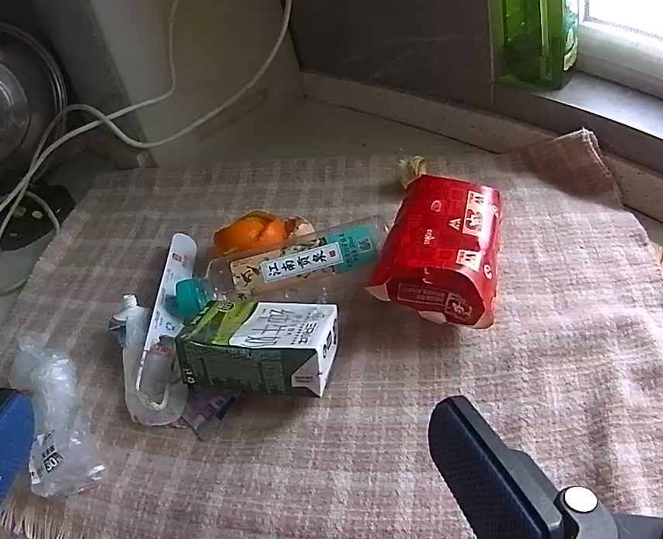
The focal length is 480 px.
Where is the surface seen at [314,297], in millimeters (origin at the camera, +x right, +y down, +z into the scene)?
(-14, 23, 392)

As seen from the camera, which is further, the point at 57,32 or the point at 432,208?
the point at 57,32

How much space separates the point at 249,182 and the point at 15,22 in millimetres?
483

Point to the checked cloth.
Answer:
(418, 460)

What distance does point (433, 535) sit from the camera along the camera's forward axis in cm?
25.2

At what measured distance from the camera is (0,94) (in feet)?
1.823

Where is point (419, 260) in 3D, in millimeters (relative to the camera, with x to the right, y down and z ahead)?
(64, -6, 346)

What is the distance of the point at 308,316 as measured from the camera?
35.0 cm

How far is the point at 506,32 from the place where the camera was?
19.35 inches

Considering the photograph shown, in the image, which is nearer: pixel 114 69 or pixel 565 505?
pixel 565 505

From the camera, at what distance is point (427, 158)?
1.818 ft

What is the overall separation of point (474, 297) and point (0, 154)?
2.239ft

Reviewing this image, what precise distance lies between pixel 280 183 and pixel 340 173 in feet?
0.230

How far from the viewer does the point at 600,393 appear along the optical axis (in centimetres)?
29.7

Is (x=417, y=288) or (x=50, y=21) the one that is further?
(x=50, y=21)

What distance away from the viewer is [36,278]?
48.5cm

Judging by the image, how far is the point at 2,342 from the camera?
425 millimetres

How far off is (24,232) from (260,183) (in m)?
0.343
